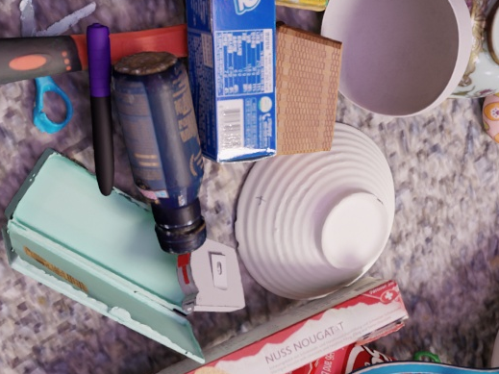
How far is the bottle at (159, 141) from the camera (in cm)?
68.3
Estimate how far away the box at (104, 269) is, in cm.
71.2
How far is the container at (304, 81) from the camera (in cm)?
75.2
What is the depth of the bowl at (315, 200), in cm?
82.0
